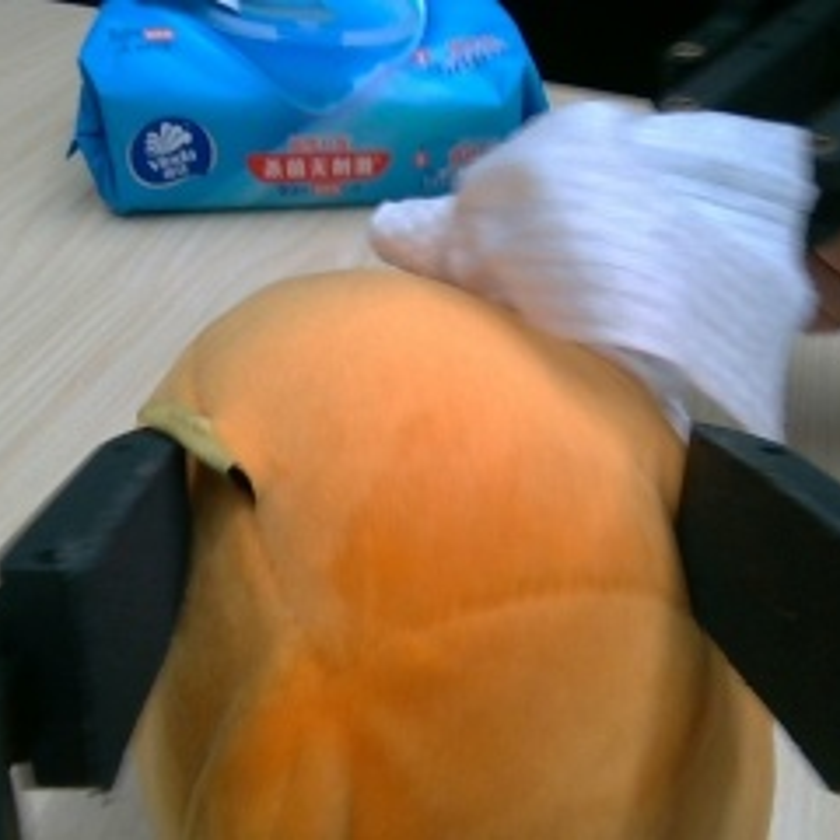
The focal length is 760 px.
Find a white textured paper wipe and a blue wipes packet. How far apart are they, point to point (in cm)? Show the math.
White textured paper wipe: pixel (621, 222), depth ≈ 11.8 cm
Blue wipes packet: pixel (267, 103), depth ≈ 30.8 cm
Difference in the image plane ≈ 12.7 cm
Depth difference = 30.8 - 11.8 = 19.0 cm
Total distance = √(difference in the image plane² + depth difference²) = √(12.7² + 19.0²) = 22.9 cm
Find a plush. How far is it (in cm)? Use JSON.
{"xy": [446, 673], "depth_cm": 8.2}
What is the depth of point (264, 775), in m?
0.082
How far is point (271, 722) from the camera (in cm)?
8.3
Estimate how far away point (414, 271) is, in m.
0.140
